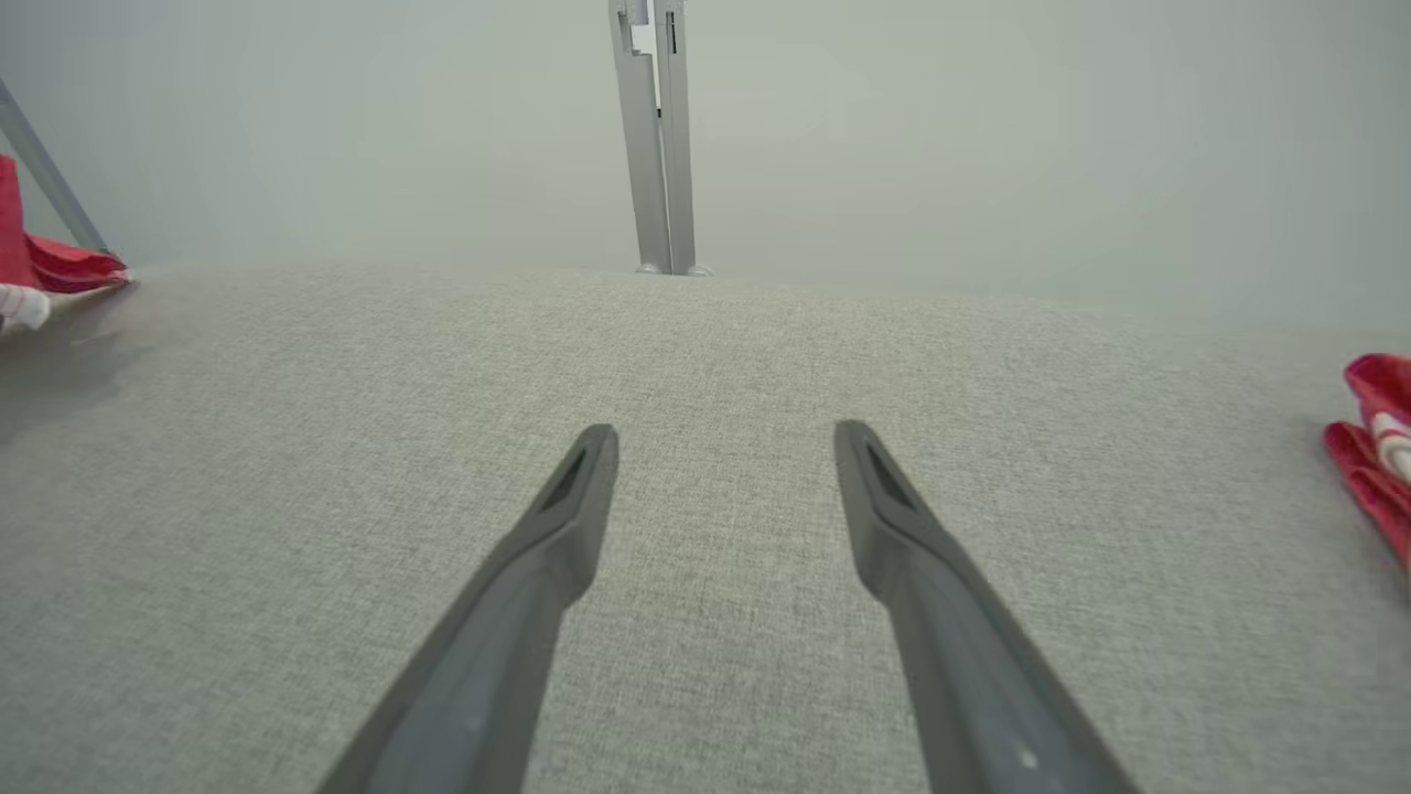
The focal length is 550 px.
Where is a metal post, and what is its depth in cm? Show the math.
Position in the image: (647, 135)
Endpoints: (624, 140), (690, 135)
Size in the image = sqrt((690 - 624)**2 + (140 - 135)**2) = 66 px
Actual size ~ 7.5 cm
Depth = focal length * actual size / size in the image = 550 * 7.5 / 66 = 62.5 cm
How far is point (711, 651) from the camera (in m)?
0.148
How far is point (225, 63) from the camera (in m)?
0.657
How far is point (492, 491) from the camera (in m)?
0.196
